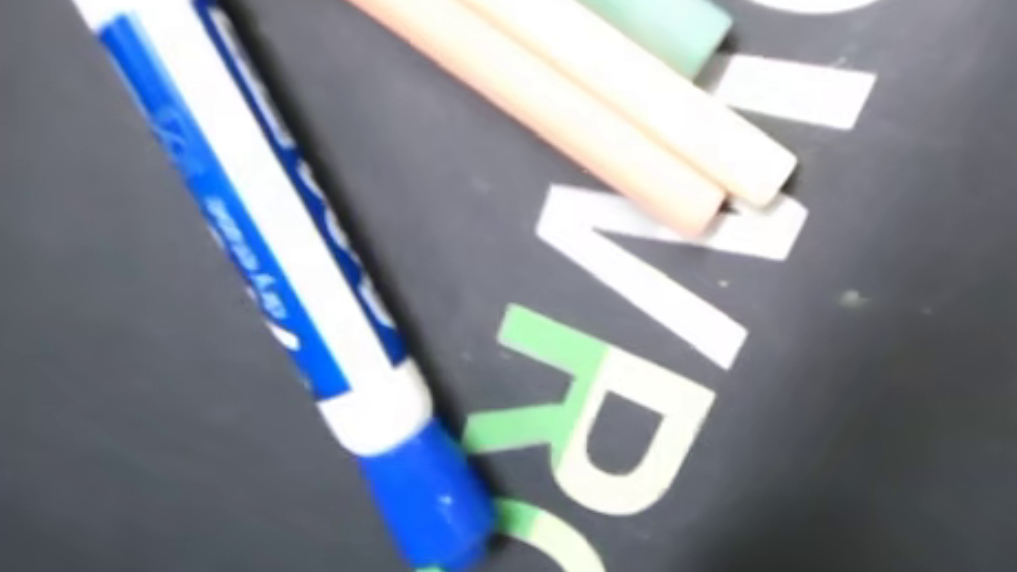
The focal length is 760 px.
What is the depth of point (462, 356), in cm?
13.8
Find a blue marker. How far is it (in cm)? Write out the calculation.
Pixel: (245, 213)
Edges: (223, 249), (321, 190)
Size in the image = sqrt((321 - 223)^2 + (249 - 190)^2) = 114 px
True size: about 1.7 cm
Depth = focal length * true size / size in the image = 760 * 1.7 / 114 = 11.3 cm
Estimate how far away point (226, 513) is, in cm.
16.1
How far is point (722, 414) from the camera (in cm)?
13.3
